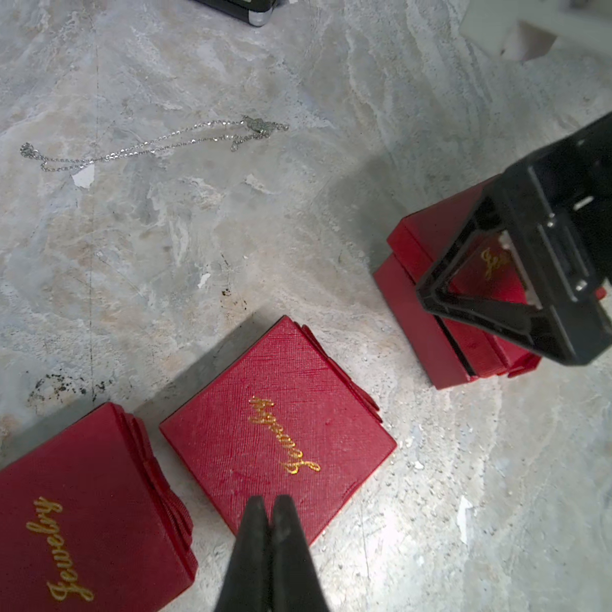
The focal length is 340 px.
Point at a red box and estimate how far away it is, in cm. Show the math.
Position in the image: (278, 430)
Edges: (213, 503), (352, 381)
Apparent span = sqrt((352 - 213)^2 + (503 - 381)^2) = 185 px
Physical span ≈ 8.7 cm
Depth = focal length * physical span / apparent span = 340 * 8.7 / 185 = 16.0 cm
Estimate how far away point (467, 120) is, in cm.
29.1
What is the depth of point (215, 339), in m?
0.216
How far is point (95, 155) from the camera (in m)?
0.248
